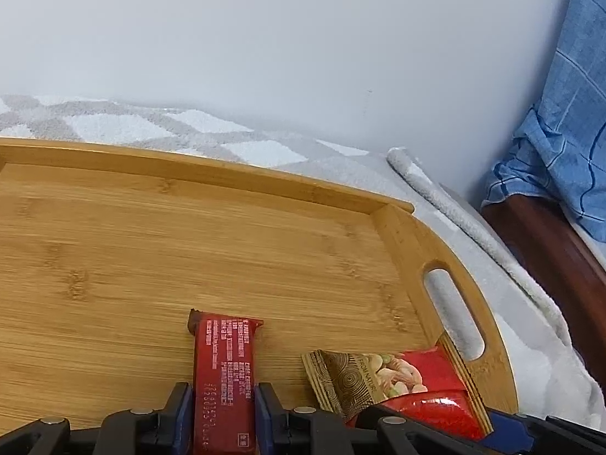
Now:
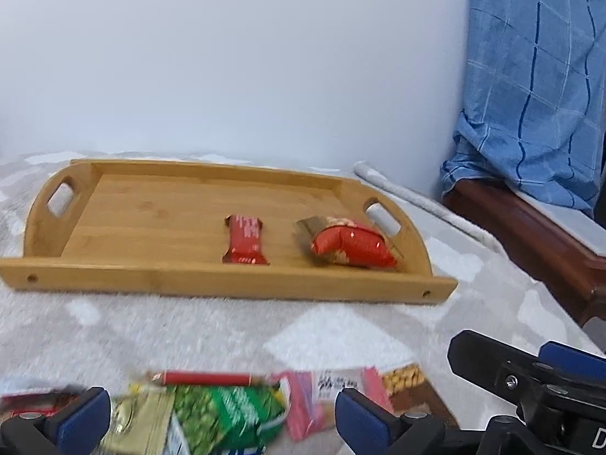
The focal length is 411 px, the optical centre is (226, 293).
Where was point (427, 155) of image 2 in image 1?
[477, 149]
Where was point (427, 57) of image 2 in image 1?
[506, 31]
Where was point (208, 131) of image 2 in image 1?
[193, 76]
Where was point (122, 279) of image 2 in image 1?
out of view
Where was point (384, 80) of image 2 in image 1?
[448, 46]
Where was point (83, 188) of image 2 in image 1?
out of view
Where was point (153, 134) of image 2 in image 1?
[113, 74]
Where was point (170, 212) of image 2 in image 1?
[93, 279]
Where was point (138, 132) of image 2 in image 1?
[91, 70]
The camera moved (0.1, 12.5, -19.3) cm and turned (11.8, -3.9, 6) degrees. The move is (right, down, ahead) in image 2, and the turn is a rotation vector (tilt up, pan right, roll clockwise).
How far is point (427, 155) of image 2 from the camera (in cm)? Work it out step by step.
Same point in image 1: (477, 149)
Lens distortion: too large to triangulate
Depth by eye ~ 74.6 cm
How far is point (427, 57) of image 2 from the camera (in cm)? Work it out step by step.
Same point in image 1: (506, 31)
Lens distortion: too large to triangulate
Depth by eye ~ 62.3 cm
